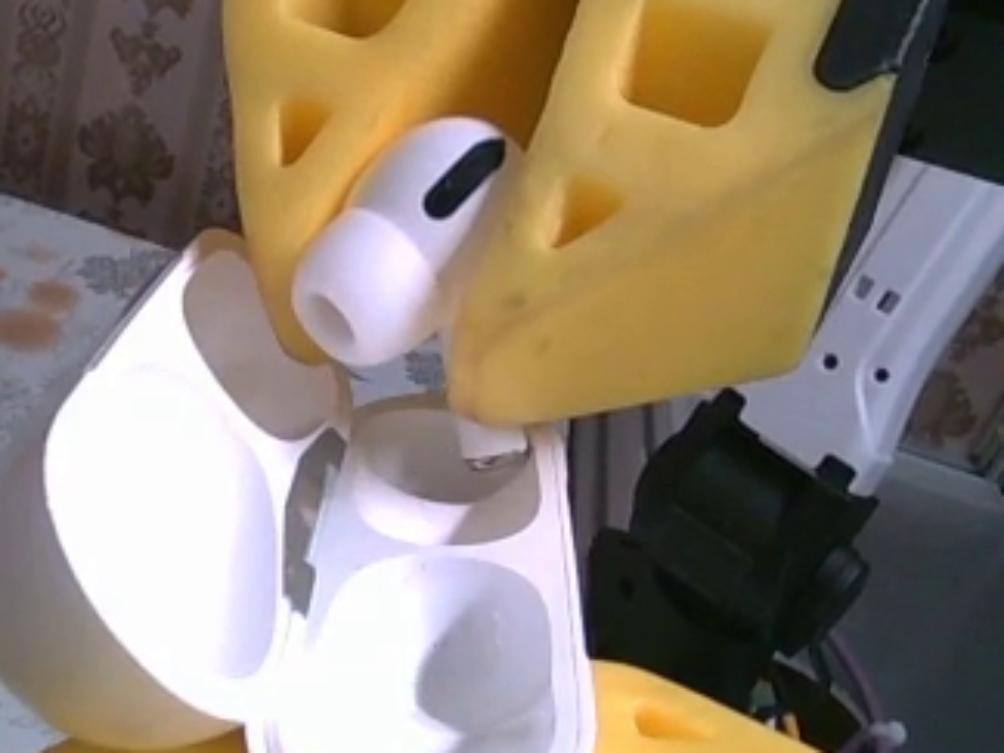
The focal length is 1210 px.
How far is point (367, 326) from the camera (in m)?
0.095
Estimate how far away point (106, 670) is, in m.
0.064
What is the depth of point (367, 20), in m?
0.112
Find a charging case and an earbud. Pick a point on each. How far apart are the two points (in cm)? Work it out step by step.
Charging case: pixel (426, 686), depth ≈ 8.1 cm
Earbud: pixel (395, 252), depth ≈ 9.4 cm
Gap in the image plane ≈ 3.0 cm
Depth gap = 9.4 - 8.1 = 1.3 cm
Straight-line distance = √(gap in the image plane² + depth gap²) = √(3.0² + 1.3²) = 3.3 cm
